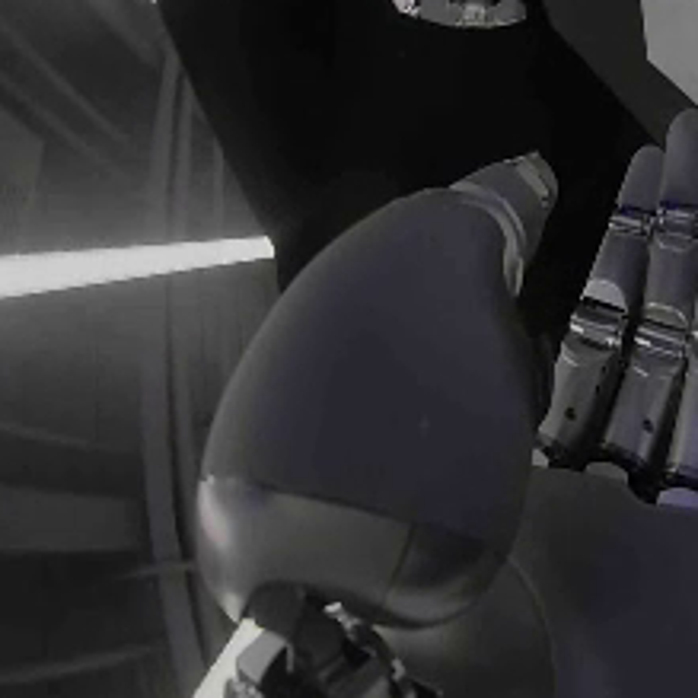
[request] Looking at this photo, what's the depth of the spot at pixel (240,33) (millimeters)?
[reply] 901
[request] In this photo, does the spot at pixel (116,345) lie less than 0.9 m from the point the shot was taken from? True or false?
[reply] False.
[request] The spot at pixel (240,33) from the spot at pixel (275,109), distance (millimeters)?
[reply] 167
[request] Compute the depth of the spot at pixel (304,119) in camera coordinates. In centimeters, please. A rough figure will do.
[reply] 96
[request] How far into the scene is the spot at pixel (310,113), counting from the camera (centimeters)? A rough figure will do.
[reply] 95
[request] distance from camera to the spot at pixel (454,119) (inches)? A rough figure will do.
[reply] 34
